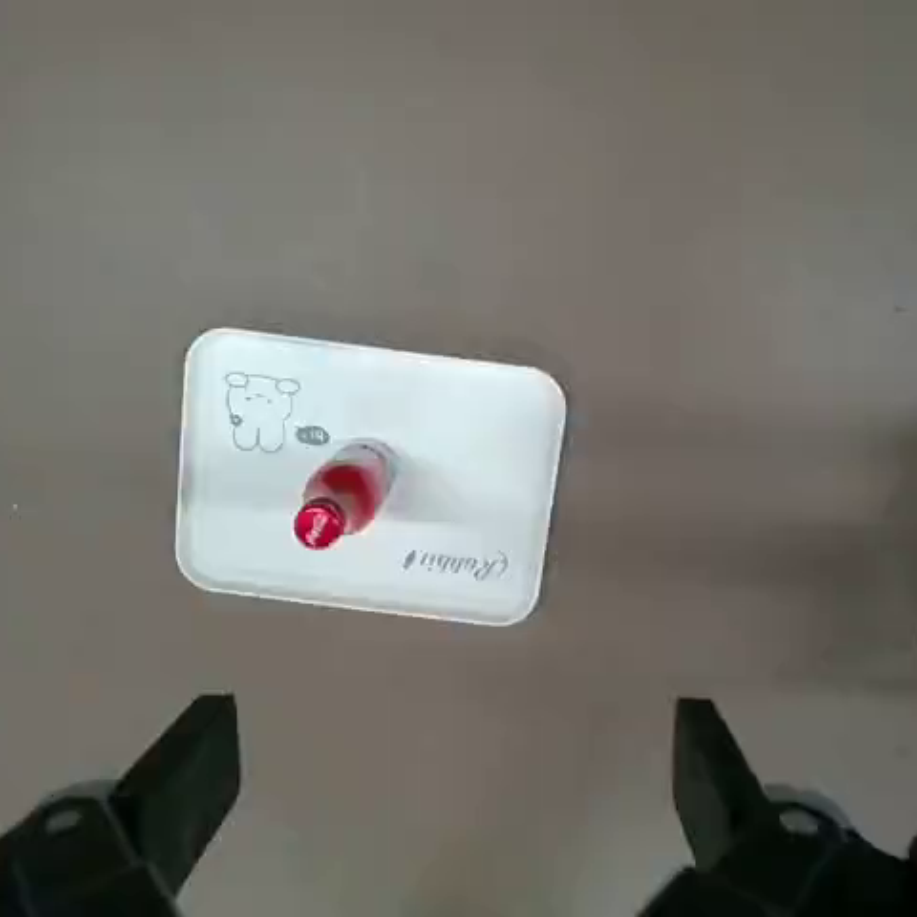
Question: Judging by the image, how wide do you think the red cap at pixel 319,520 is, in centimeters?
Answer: 3.0 cm or so.

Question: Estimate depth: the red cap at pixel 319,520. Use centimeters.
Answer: 43.8 cm, roughly.

